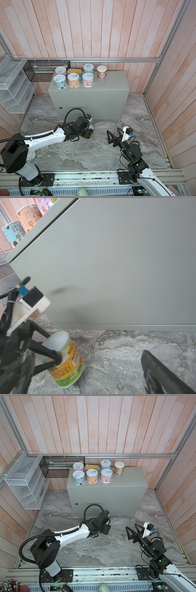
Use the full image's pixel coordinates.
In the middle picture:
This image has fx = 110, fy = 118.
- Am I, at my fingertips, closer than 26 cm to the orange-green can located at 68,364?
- yes
